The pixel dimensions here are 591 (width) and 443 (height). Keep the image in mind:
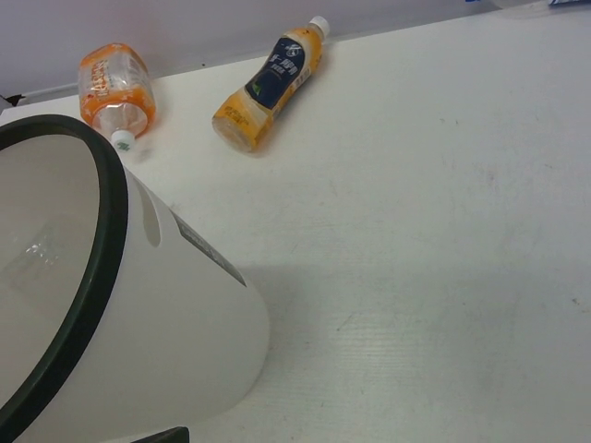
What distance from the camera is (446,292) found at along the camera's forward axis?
313 millimetres

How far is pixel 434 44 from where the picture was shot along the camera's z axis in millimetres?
353

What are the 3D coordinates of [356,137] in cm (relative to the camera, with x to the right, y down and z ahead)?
(6.3, -8.3, 36.1)

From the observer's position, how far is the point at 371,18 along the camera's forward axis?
378 mm

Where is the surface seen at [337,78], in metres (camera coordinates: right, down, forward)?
(0.046, -0.147, 0.378)

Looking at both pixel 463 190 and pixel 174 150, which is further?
pixel 174 150

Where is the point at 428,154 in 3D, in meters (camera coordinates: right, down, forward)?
(0.126, -0.061, 0.337)

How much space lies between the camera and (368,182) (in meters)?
0.35

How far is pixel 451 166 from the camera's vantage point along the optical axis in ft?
1.08

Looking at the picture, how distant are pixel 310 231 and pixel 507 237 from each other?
0.568ft

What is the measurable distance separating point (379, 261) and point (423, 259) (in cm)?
3.8

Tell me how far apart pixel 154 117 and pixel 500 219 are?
0.38 meters

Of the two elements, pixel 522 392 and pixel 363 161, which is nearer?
pixel 522 392

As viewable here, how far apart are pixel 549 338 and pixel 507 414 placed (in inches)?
2.71

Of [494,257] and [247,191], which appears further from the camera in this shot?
[247,191]

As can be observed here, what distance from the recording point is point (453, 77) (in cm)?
34.2

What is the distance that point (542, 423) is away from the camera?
0.27 metres

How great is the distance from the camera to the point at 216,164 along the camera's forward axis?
0.40m

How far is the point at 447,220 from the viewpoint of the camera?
0.32 metres

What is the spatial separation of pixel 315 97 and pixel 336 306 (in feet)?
0.71

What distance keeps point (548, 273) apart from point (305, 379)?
219 mm
